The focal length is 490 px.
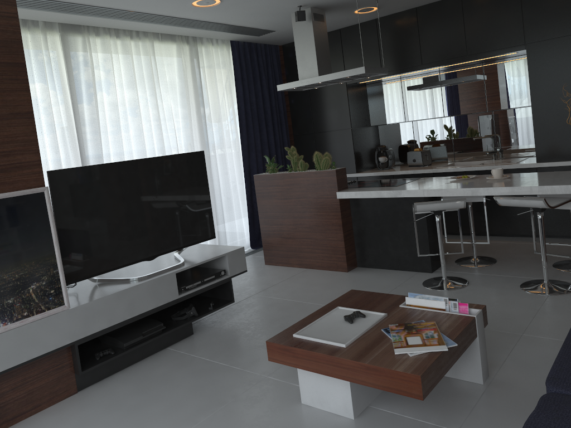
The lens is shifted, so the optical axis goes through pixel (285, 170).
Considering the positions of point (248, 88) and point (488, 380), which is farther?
point (248, 88)

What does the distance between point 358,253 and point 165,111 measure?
249cm

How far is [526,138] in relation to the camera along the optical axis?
5.49 meters

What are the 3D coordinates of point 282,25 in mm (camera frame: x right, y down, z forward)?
(-34, -1610, 5475)

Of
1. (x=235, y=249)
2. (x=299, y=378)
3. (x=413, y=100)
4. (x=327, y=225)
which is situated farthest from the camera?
(x=413, y=100)

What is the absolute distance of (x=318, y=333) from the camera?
7.88 feet

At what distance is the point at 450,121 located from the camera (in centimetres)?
600

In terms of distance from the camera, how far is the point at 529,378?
240 centimetres

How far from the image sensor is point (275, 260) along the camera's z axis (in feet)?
16.8

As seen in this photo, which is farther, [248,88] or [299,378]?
[248,88]

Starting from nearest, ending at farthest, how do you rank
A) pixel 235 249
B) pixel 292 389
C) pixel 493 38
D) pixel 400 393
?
pixel 400 393 < pixel 292 389 < pixel 235 249 < pixel 493 38

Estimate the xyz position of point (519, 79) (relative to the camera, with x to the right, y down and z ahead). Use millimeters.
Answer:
(2509, -971, 5271)

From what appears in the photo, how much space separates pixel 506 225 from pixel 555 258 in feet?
2.97

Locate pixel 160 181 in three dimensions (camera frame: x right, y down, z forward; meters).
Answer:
(-0.90, 0.09, 3.54)

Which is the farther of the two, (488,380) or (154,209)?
(154,209)

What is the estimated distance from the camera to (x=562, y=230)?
15.7ft

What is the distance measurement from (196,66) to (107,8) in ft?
5.20

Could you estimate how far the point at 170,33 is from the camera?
519 cm

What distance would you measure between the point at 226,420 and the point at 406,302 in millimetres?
1089

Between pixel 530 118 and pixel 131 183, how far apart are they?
4339 millimetres

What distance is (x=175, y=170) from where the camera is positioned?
3.65 metres

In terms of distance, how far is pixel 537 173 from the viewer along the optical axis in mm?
4100

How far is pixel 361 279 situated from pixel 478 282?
0.96 meters
